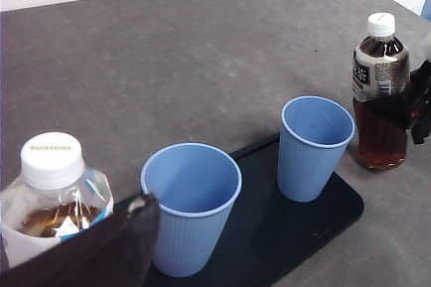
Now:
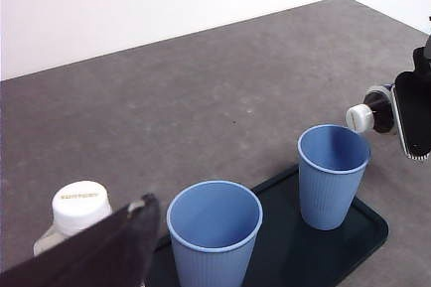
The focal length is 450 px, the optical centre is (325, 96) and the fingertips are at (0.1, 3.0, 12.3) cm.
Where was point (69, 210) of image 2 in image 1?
[39, 162]
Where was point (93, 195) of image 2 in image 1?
[66, 148]
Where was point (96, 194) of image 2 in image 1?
[70, 147]
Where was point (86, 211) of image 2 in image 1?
[59, 165]
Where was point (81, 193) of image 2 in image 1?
[52, 145]
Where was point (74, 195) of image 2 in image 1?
[46, 146]
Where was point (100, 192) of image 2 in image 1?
[74, 145]
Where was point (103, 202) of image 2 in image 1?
[77, 156]
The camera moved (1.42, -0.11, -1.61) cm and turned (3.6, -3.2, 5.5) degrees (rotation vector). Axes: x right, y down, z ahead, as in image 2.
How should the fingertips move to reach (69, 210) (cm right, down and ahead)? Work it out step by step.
In image 1: (39, 162)
Lens distortion: small
With the camera's turn undone = (39, 162) rotated by (-3.6, 3.2, -5.5) degrees = (78, 214)
Parallax in x = 78 - 69 = 9 px, too small to triangulate
Estimated depth ≈ 26.8 cm
Right of the camera ≈ -15.1 cm
Down from the camera ≈ 6.7 cm
Offset = (right, down, depth) - fingertips = (-15.1, 6.7, 26.8) - (0.1, 3.0, 12.3) = (-15.2, 3.7, 14.5) cm
Between the fingers? no
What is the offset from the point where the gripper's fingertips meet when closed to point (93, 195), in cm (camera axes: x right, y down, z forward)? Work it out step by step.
In image 1: (66, 148)
Lens distortion: small, but the point shifts too little to triangulate reliably
Estimated depth ≈ 27.9 cm
Right of the camera ≈ -14.2 cm
Down from the camera ≈ 6.1 cm
Offset = (right, down, depth) - fingertips = (-14.2, 6.1, 27.9) - (0.1, 3.0, 12.3) = (-14.3, 3.1, 15.6) cm
Between the fingers? no
